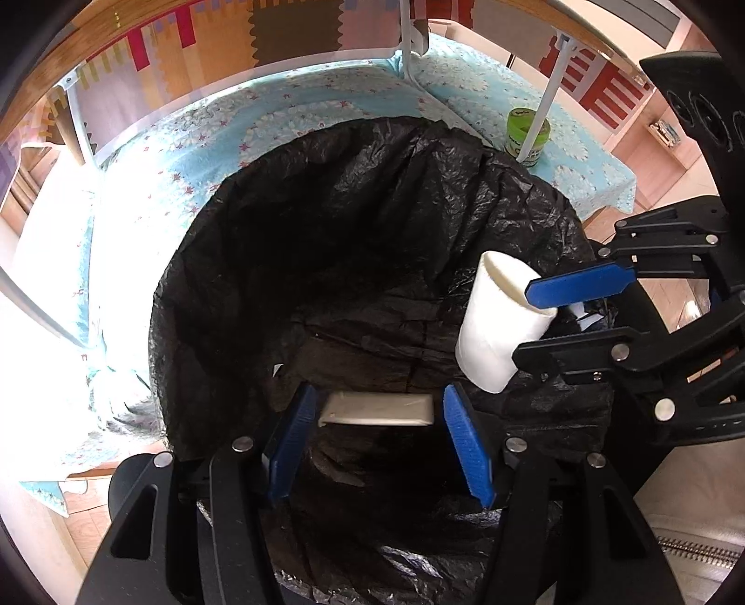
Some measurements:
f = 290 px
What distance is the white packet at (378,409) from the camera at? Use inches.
The range from the camera to the white packet at (378,409) is 4.6 inches.
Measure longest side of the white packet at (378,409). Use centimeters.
In real life, the white packet at (378,409) is about 4.8 centimeters long.
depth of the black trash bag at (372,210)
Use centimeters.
The black trash bag at (372,210) sits 17.0 centimeters from the camera.
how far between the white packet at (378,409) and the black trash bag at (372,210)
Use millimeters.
The real-world distance between the white packet at (378,409) and the black trash bag at (372,210) is approximately 119 millimeters.
